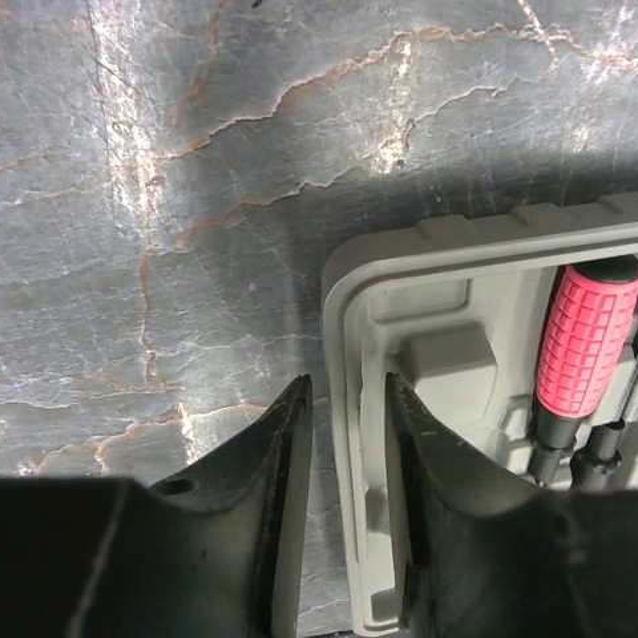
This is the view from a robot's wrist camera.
How much reach is still needed along the approach axis to get level with the red screwdriver handle @ <582, 332>? 1.1 cm or so.
In which lateral direction, left or right, does the red screwdriver handle @ <582, 332> sit relative to the gripper? My answer: right.
